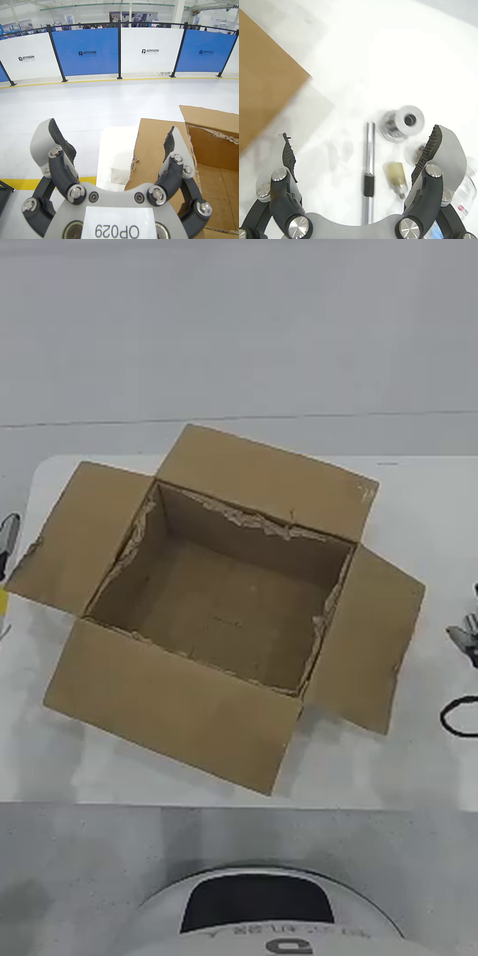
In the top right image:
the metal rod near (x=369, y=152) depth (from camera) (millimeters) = 267
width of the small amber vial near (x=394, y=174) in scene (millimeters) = 30
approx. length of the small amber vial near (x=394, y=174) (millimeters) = 65
